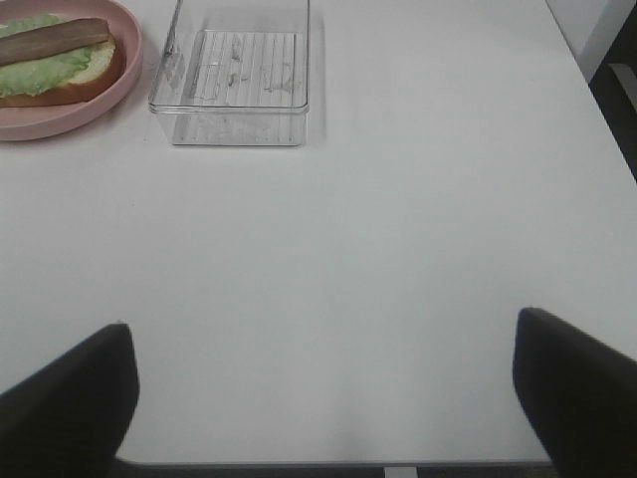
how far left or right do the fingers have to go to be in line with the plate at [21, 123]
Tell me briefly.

About 24.4 cm left.

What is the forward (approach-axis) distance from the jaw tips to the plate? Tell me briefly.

About 33.0 cm along the axis.

